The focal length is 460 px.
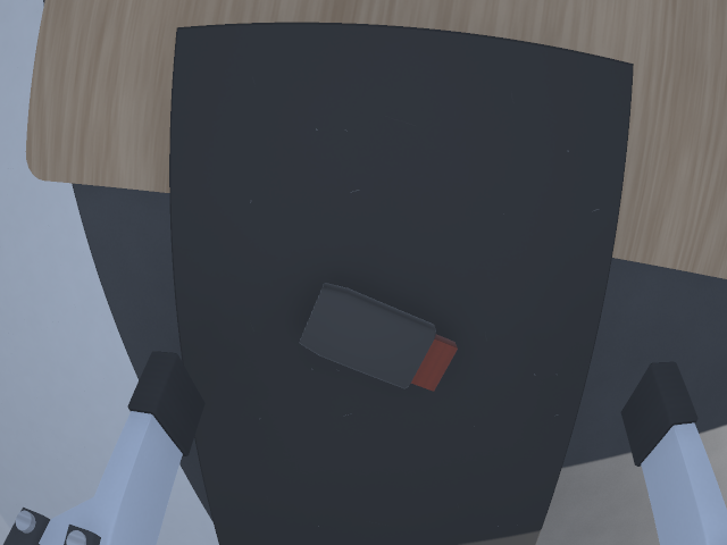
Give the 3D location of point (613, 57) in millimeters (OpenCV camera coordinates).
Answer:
(80, -71, 124)

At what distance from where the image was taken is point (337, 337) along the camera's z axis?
116mm

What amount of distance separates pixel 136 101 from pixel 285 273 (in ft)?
0.260

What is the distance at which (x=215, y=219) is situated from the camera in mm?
115

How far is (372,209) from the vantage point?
113 mm

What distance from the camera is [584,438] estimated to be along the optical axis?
0.542 ft

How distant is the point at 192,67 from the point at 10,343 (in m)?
1.541

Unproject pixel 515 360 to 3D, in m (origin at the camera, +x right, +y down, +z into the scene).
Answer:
(0.042, 0.025, 0.124)

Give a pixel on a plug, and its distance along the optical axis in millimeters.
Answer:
(376,338), 115 millimeters

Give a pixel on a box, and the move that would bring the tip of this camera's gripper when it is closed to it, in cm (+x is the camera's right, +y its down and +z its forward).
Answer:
[410,223], offset (0.0, -4.0, 1.0)

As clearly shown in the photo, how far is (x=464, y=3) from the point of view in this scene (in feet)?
0.401

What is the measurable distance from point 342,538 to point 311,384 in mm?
65

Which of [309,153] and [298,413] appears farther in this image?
[298,413]

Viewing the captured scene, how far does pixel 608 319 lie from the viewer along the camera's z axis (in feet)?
0.493

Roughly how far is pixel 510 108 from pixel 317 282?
6.5 centimetres

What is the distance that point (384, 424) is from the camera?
0.427ft

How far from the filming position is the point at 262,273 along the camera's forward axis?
4.66 inches
